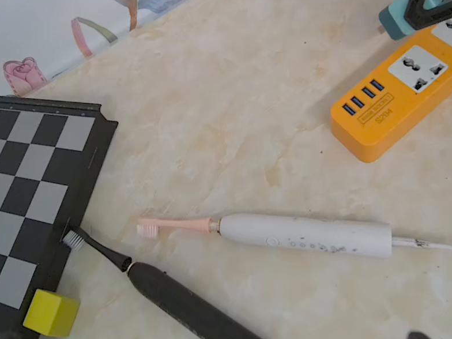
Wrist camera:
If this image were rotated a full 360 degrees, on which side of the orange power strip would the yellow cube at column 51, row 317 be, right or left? left
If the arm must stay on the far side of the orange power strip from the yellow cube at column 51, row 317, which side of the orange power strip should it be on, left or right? right
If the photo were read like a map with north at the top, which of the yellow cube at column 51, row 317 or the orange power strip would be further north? the orange power strip
